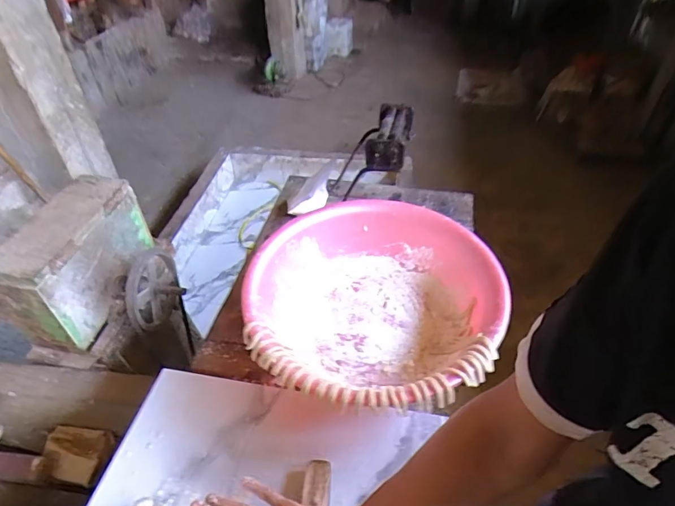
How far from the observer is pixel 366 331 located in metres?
0.774

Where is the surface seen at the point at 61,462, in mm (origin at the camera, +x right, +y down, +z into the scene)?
(-620, 471, 983)

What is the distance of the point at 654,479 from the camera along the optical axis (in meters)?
0.297

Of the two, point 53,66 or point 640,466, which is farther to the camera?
point 53,66

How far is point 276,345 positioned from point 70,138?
1.553 m

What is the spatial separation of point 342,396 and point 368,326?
224mm

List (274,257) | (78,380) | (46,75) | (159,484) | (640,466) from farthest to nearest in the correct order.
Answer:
(46,75), (78,380), (274,257), (159,484), (640,466)

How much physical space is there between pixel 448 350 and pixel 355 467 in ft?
0.800

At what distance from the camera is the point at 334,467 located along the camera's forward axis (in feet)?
1.991

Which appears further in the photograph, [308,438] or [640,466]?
[308,438]

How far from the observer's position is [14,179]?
1.692m

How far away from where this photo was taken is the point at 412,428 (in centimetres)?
63.2

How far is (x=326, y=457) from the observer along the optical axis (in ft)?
2.030

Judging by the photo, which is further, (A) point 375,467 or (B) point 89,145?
(B) point 89,145

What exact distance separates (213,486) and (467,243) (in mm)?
558

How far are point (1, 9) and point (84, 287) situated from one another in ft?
3.536

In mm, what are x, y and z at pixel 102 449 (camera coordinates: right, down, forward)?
(-551, 460, 1022)

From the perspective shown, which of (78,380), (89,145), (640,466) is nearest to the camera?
(640,466)

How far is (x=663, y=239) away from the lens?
0.240 meters

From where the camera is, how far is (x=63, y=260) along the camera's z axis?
888 mm

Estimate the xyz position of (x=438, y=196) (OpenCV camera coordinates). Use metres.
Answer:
(0.246, -0.136, 1.058)

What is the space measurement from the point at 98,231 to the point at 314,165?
1665 mm

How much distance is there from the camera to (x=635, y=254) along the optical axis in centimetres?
25.8
